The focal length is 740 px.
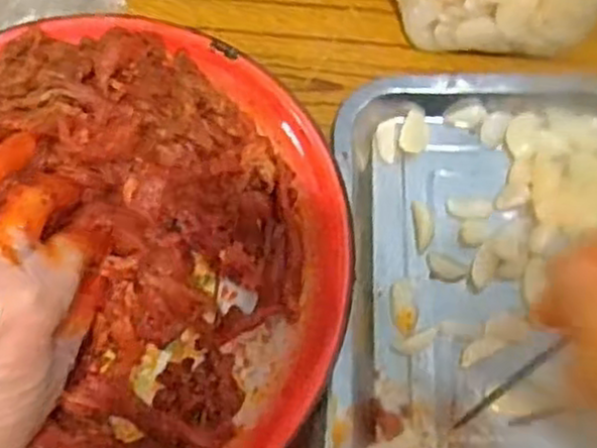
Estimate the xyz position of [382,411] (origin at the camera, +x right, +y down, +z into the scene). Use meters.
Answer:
(0.044, 0.095, 0.385)

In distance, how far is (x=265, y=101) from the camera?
43.1 cm

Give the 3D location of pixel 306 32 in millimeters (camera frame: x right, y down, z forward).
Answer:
(5, -124, 470)

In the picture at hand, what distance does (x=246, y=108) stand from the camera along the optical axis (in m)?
0.434

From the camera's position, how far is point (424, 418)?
0.386 meters

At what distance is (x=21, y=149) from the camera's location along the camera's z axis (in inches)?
13.25

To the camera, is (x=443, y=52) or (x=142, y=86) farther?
(x=443, y=52)

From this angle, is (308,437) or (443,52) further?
(443,52)

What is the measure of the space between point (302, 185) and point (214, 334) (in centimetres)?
9.4

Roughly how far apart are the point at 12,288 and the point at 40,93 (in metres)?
0.126

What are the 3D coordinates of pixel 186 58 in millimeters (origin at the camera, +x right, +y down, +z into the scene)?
(-66, -99, 436)

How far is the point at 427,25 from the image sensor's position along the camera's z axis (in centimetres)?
43.8

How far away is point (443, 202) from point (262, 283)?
11.2 centimetres

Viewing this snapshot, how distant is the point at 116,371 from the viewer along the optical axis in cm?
39.7

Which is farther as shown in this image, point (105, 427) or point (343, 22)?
point (343, 22)

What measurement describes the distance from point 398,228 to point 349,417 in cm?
10.7

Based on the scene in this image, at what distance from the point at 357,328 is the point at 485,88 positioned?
0.160m

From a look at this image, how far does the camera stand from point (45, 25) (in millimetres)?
432

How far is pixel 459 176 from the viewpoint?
0.423 m

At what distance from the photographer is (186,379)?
0.393 metres

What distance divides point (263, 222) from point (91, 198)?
9.2cm
